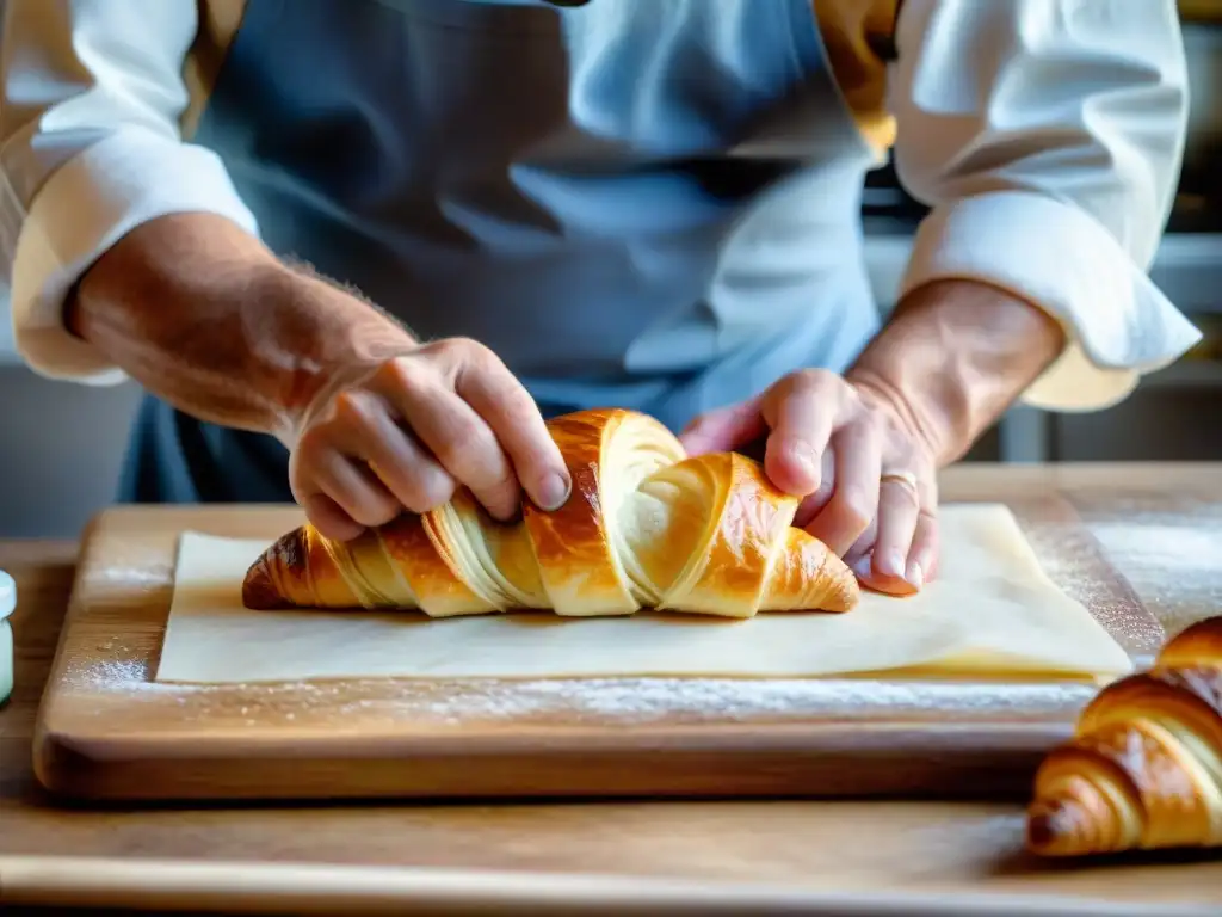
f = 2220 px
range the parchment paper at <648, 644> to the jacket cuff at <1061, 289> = 265 millimetres.
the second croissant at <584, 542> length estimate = 211 millimetres.
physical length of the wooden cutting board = 359 millimetres.
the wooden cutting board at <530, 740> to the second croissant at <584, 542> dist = 106 millimetres.
